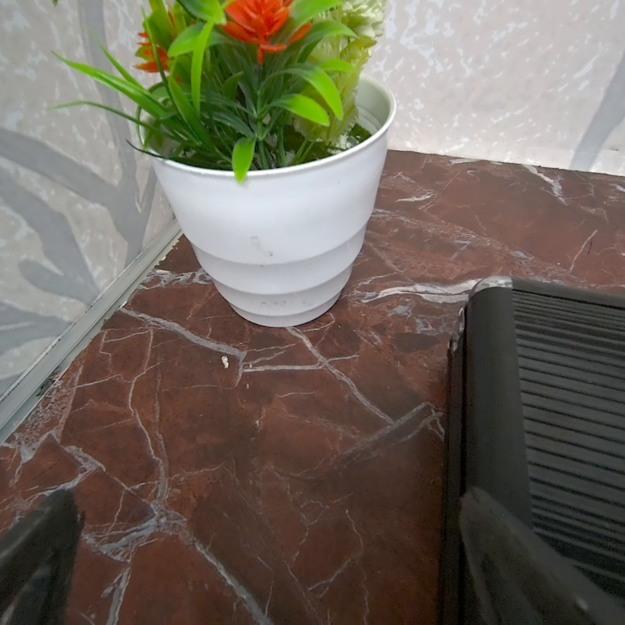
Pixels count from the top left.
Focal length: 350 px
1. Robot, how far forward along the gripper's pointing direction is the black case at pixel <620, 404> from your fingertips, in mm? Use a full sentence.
For the fingertips to be even with the black case at pixel <620, 404>, the arm must advance 33 millimetres.
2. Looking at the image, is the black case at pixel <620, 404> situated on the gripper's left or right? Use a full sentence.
With the gripper as reference, the black case at pixel <620, 404> sits to the right.
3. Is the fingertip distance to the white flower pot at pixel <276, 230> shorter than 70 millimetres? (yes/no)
No.
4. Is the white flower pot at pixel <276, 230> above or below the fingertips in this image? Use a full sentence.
In the image, the white flower pot at pixel <276, 230> is above the fingertips.
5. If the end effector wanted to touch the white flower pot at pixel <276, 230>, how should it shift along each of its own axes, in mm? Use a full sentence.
In the end effector's own frame, reaching the white flower pot at pixel <276, 230> takes a move of 4 millimetres left, 47 millimetres up and 94 millimetres forward.
